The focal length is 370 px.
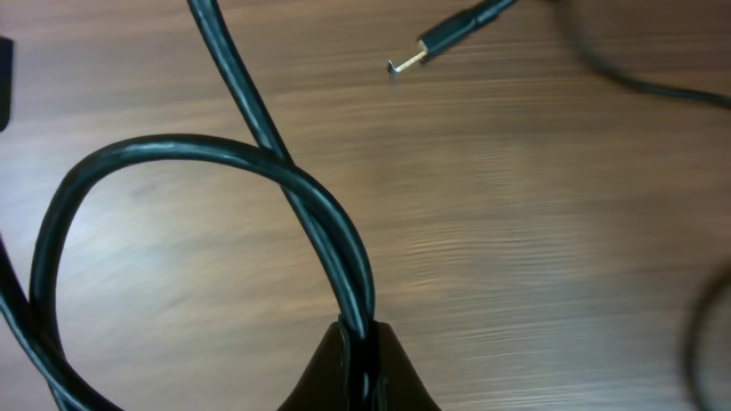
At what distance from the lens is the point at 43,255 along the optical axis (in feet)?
0.297

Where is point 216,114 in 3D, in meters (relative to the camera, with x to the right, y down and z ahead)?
(-0.099, -0.061, 0.252)

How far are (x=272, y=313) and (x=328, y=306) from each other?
0.120 ft

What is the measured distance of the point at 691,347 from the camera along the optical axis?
25.5 cm

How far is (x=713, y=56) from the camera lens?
0.279 m

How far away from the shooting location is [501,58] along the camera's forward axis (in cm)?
26.8

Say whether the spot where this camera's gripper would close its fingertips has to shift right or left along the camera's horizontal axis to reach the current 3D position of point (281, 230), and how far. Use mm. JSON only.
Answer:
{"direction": "left", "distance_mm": 53}

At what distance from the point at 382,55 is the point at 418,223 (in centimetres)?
12.2

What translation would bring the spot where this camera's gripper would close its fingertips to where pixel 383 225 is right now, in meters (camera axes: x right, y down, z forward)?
(0.014, -0.021, 0.156)

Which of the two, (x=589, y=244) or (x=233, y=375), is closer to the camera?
(x=233, y=375)

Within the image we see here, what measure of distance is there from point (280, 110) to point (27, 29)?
180 millimetres

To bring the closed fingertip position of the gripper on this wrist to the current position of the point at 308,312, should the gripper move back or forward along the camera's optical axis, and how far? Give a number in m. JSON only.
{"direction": "forward", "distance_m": 0.147}

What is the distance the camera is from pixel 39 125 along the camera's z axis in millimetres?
244

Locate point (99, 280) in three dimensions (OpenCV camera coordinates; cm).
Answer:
(-16.9, 4.9, 23.6)

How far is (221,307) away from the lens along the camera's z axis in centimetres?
23.9

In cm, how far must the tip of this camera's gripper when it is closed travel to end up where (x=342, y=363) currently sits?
2.6

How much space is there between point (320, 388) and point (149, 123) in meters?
0.247

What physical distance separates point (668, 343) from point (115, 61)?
429 millimetres

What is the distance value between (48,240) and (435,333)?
215 mm

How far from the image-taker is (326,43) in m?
0.262

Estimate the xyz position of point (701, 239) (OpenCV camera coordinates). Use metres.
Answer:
(0.244, 0.025, 0.263)

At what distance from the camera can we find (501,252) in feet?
0.832

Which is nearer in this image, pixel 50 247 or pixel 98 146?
pixel 50 247

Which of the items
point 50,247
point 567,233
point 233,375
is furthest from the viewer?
point 567,233

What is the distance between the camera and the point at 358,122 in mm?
257

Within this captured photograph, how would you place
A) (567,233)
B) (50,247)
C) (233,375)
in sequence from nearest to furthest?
(50,247) < (233,375) < (567,233)
